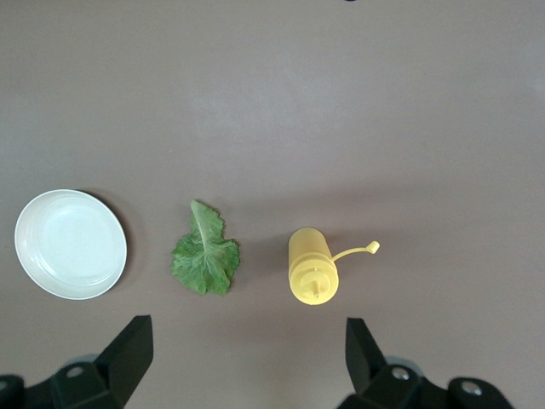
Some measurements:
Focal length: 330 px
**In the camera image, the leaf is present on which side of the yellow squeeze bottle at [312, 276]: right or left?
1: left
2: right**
1

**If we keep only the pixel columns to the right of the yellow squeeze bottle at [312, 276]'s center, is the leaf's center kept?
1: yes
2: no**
2

